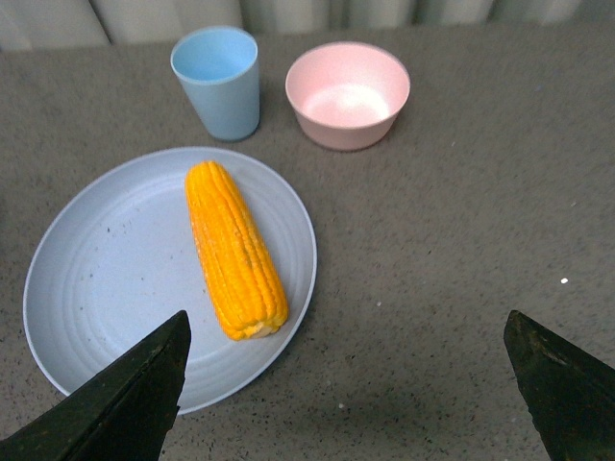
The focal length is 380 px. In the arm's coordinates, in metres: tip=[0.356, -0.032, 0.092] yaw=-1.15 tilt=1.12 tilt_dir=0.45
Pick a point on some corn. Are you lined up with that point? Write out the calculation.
Corn: pixel (244, 285)
Spot straight below the gripper: (334, 426)
Gap right in the picture ≈ -0.059 m
Gap up in the picture ≈ 0.079 m
Picture right, in the arm's axes = (cos(yaw), sin(yaw)) = (cos(-1.15), sin(-1.15)) = (0.408, -0.913)
Picture up, in the arm's axes = (-sin(yaw), cos(yaw)) = (0.913, 0.408)
Move = gap right × picture right + gap up × picture up = -0.059 × (0.408, -0.913) + 0.079 × (0.913, 0.408) = (0.048, 0.086) m
New position = tip + move = (0.356, -0.032) + (0.048, 0.086) = (0.404, 0.054) m
Distance to move = √(0.048² + 0.086²) = 0.098 m
Lined up (within 0.02 m)? 0.098 ≥ 0.02, so no
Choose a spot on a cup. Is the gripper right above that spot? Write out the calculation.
Cup: pixel (214, 60)
Spot straight below the gripper: (334, 426)
Gap right in the picture ≈ -0.107 m
Gap up in the picture ≈ 0.310 m
Picture right, in the arm's axes = (cos(yaw), sin(yaw)) = (cos(-1.15), sin(-1.15)) = (0.408, -0.913)
Picture up, in the arm's axes = (-sin(yaw), cos(yaw)) = (0.913, 0.408)
Move = gap right × picture right + gap up × picture up = -0.107 × (0.408, -0.913) + 0.310 × (0.913, 0.408) = (0.239, 0.224) m
New position = tip + move = (0.356, -0.032) + (0.239, 0.224) = (0.595, 0.192) m
Distance to move = √(0.239² + 0.224²) = 0.328 m
Lined up (within 0.02 m)? 0.328 ≥ 0.02, so no
